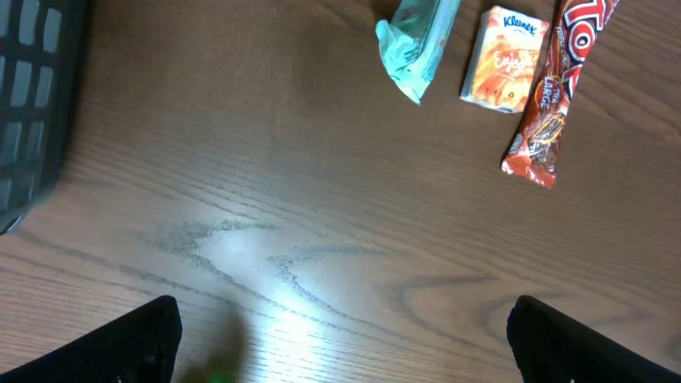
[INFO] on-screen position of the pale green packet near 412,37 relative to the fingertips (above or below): above
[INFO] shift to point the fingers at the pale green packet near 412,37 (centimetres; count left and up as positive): (-5, +6)
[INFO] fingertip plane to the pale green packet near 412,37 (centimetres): 22
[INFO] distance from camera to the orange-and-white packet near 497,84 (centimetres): 28
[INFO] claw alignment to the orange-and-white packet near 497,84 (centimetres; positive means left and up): (-13, +3)
